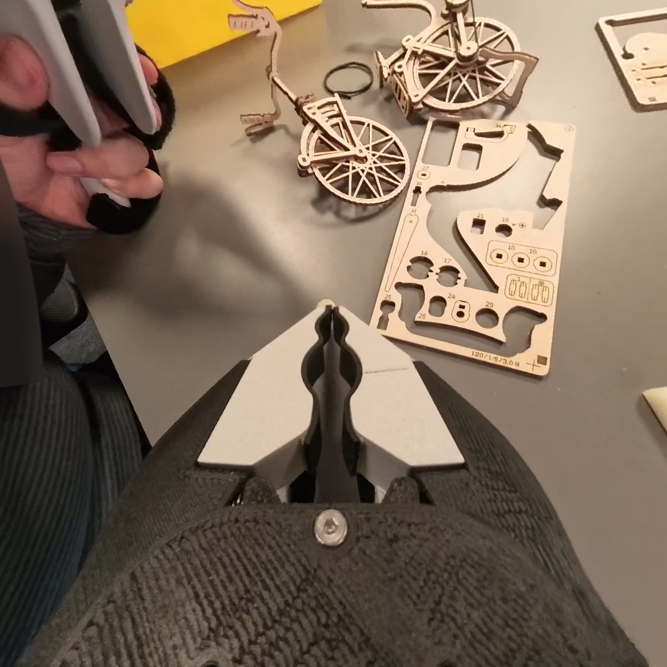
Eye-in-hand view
<question>For pixel column 389, row 102 and pixel column 80, row 438, which is farther from the camera?</question>
<answer>pixel column 389, row 102</answer>
<question>i need the depth for pixel column 165, row 662
In centimeters, please. Just the number.</question>
<answer>3.7</answer>
<question>Does pixel column 149, row 601 lie beyond 1.7 cm of the camera? (yes/no)</question>
<answer>Yes.</answer>
<question>What's the camera depth reading for pixel column 661, row 291, in centimeters? Just the number.</question>
<answer>14.5</answer>
<question>If you measured straight from pixel column 661, row 291 to pixel column 165, row 662 with a ruler, what would you get, in centimeters? Just the number.</question>
<answer>23.0</answer>
<question>Estimate depth: pixel column 362, row 431. In centimeters, please. Just the number.</question>
<answer>7.2</answer>
<question>what depth is pixel column 623, row 127 at
In centimeters, please. Just the number.</question>
<answer>17.7</answer>
